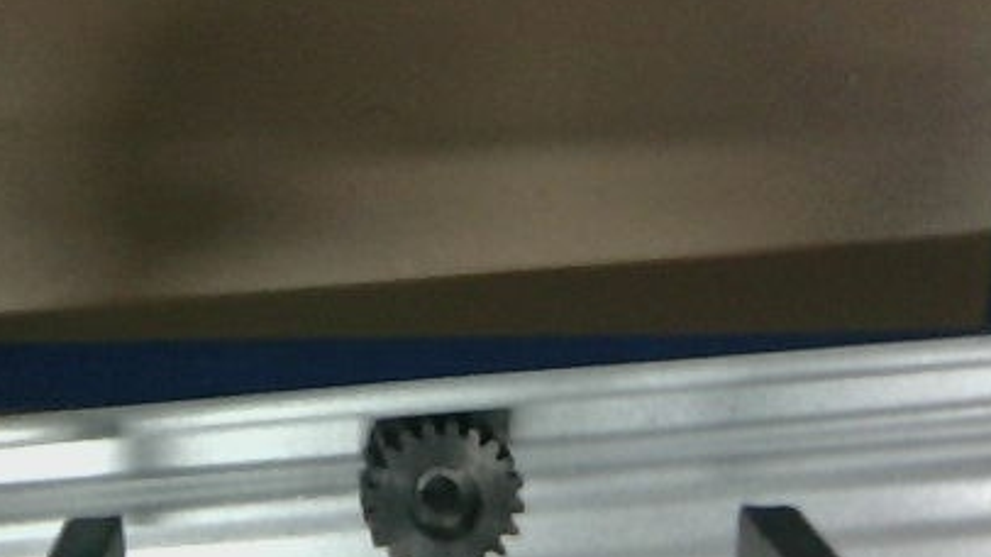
To line the gripper up with the bearing gear at <438, 484>, it should move 1 mm right and 13 mm up.
In this image, the depth of the bearing gear at <438, 484> is roughly 151 mm.
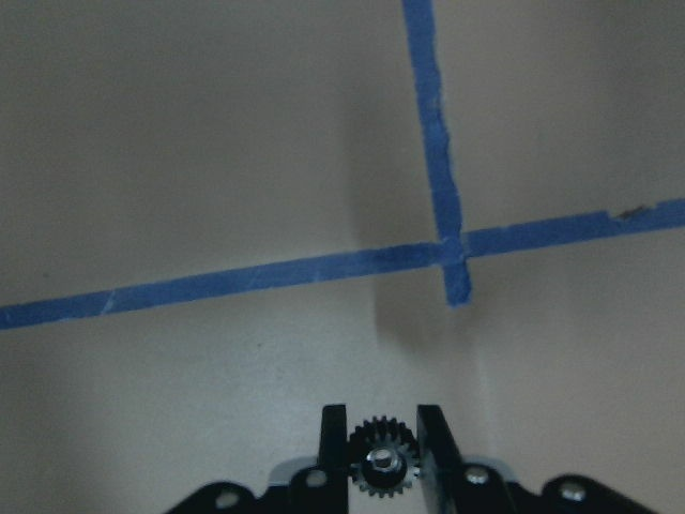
In this image, the depth of the bearing gear at <383, 447> is roughly 153 mm.
